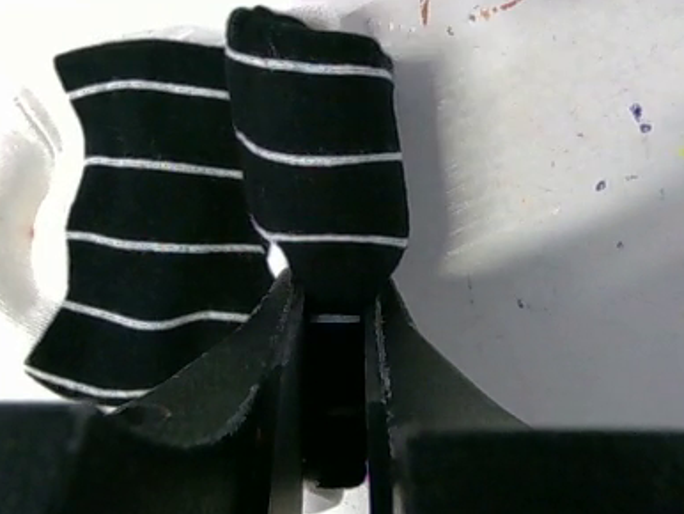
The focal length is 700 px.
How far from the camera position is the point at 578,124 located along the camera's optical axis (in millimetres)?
145

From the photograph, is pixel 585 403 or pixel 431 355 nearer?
pixel 431 355

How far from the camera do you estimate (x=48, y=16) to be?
174 mm

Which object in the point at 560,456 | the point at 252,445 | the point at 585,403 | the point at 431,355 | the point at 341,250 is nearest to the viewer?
the point at 560,456

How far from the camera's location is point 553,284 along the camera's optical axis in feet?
0.498

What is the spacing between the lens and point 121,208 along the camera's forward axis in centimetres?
16.5

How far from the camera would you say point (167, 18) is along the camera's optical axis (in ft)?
0.544

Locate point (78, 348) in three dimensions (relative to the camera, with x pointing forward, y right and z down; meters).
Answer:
(0.169, -0.062, 0.021)

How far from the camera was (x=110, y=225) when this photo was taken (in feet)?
0.544

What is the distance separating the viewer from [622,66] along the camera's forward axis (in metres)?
0.141

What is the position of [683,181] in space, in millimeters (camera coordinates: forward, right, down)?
(142, 72, -16)

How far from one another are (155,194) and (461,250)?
7.2 cm

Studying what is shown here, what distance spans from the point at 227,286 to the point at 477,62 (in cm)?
7.6

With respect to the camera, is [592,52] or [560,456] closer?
[560,456]

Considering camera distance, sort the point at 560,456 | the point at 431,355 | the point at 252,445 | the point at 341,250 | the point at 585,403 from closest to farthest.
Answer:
the point at 560,456
the point at 252,445
the point at 431,355
the point at 341,250
the point at 585,403

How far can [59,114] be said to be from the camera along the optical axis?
17.7 cm

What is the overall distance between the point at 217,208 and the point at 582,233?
0.270ft

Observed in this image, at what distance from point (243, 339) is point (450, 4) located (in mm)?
89

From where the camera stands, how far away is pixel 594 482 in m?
0.032

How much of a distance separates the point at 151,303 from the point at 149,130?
41mm

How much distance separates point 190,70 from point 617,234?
103mm

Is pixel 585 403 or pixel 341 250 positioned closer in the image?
pixel 341 250

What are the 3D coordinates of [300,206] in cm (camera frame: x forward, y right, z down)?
(13.4, -0.8, -1.0)
